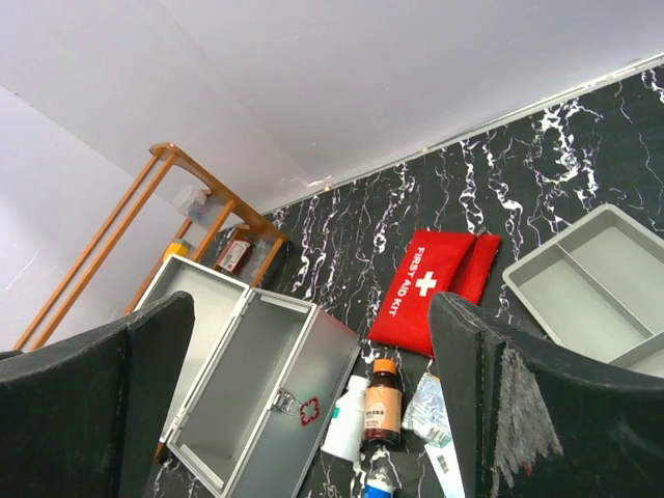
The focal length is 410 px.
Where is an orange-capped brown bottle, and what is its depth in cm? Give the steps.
Position in the image: (381, 414)
Endpoints: (381, 440), (386, 359)
Size in pixels = sqrt((386 - 381)^2 + (440 - 359)^2) = 81 px
Real size ≈ 9.7 cm
Depth = focal length * real size / size in pixels = 410 * 9.7 / 81 = 49.1 cm
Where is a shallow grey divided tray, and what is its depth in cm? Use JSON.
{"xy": [591, 284], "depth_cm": 44.5}
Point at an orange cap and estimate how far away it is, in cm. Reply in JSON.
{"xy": [381, 365], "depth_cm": 52.3}
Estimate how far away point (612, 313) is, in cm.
42.4
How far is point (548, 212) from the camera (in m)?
0.54
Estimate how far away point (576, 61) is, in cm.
60.4
